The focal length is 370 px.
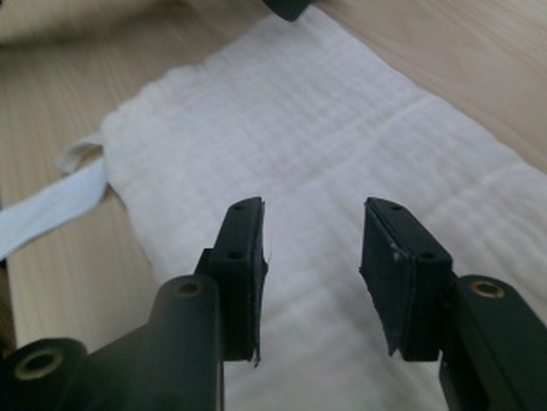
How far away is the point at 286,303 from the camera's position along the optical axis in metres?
0.14

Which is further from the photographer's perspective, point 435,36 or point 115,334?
point 435,36

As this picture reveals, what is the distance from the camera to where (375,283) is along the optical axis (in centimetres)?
9.0

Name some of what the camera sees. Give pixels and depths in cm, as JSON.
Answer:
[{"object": "strap", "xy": [23, 220], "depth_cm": 20.3}]

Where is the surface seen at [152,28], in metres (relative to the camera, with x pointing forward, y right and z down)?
(0.270, -0.087, -0.129)

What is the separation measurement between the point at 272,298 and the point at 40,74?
25.3 centimetres

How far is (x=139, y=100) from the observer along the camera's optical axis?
0.756ft

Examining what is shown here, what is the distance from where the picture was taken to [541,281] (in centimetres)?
12.4

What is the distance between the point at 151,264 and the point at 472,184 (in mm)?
141

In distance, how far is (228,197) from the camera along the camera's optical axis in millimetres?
176

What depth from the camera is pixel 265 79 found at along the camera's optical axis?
8.33 inches

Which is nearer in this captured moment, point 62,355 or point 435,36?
point 62,355

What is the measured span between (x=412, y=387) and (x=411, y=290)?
0.07m

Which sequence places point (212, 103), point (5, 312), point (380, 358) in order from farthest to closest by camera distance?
1. point (5, 312)
2. point (212, 103)
3. point (380, 358)

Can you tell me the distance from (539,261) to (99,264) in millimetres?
181

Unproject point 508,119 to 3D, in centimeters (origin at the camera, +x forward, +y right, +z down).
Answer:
(16.1, 10.4, -3.8)

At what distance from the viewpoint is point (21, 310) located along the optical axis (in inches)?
6.80

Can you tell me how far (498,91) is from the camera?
6.67 inches
